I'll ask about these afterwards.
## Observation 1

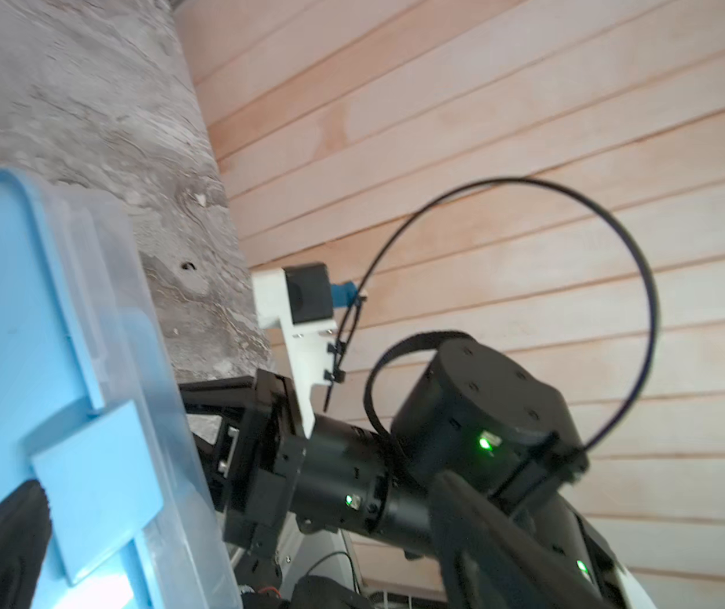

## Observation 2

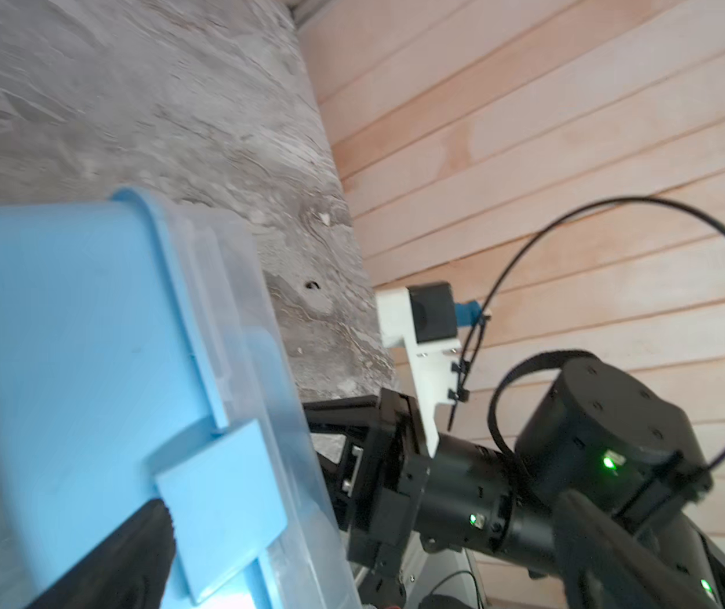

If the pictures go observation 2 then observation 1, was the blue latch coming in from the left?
no

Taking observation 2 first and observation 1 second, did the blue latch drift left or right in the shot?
left

